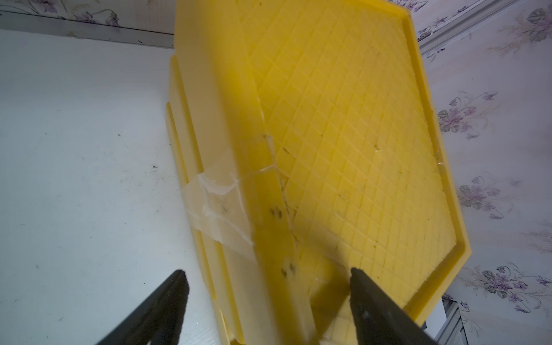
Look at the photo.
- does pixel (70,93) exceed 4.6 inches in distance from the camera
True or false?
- true
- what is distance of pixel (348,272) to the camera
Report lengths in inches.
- approximately 3.8 inches
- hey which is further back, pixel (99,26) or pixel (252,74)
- pixel (99,26)
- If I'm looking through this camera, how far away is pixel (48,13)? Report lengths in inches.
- approximately 9.0 inches
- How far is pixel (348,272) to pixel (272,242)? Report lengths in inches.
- approximately 1.9 inches
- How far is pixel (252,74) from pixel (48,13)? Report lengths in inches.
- approximately 12.9 inches
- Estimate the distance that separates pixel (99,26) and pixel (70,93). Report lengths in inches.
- approximately 4.0 inches
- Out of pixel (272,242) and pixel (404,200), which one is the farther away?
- pixel (404,200)
